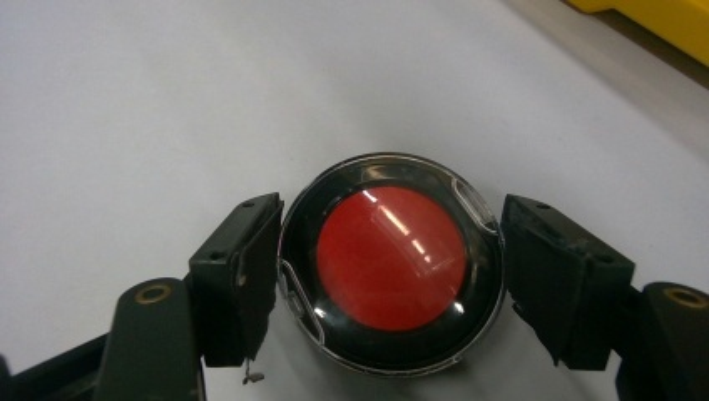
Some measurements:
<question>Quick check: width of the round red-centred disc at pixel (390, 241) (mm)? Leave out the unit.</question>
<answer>33</answer>
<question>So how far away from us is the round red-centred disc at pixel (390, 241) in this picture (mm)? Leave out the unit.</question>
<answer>83</answer>
